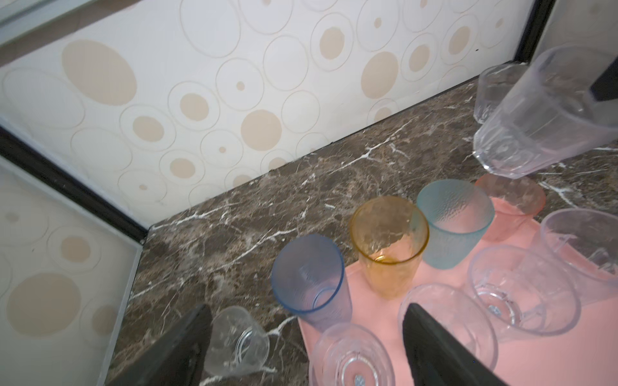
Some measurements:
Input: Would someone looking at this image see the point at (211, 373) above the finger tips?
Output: No.
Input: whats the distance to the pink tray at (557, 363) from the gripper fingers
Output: 33.3 cm.
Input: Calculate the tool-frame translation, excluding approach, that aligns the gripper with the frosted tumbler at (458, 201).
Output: You'd move 20.3 cm right and 5.1 cm down.
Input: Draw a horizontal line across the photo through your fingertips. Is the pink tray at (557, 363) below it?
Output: Yes.
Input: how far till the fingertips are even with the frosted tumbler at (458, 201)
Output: That'd be 18.8 cm.
